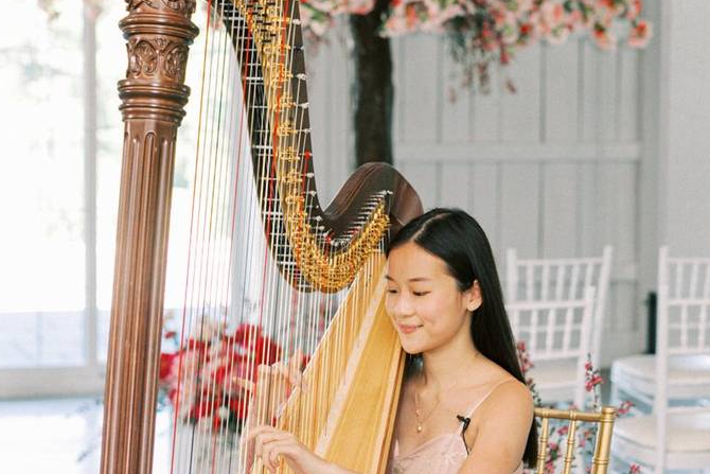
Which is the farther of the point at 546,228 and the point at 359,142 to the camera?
the point at 546,228

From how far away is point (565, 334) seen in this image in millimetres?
4038

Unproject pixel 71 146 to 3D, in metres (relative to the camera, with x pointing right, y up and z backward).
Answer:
(-1.37, 0.44, -6.18)

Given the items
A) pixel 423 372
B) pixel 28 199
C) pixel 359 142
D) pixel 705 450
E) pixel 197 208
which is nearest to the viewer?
pixel 197 208

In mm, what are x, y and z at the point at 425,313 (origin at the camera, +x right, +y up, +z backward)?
(105, -114, -1899)

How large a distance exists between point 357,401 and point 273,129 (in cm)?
70

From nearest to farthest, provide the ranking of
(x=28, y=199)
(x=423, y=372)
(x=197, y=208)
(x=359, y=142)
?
(x=197, y=208) → (x=423, y=372) → (x=359, y=142) → (x=28, y=199)

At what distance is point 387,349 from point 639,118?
4.84 m

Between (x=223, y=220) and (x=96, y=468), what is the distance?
11.9ft

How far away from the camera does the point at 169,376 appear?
3.21m

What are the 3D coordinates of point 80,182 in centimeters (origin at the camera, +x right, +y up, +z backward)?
(-133, 26, -620)

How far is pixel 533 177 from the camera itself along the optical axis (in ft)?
21.6

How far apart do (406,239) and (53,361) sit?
4.62 metres

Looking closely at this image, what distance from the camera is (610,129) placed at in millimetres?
6627

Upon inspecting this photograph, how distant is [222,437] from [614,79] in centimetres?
417

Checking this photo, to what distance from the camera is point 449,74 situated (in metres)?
6.41

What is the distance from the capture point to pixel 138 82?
3.51 feet

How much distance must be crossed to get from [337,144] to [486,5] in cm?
199

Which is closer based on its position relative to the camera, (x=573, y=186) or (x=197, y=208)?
(x=197, y=208)

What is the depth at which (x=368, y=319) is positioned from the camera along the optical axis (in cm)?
220

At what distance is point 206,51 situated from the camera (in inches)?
50.0

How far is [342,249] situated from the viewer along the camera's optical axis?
6.28ft

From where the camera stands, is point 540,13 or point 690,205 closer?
point 540,13
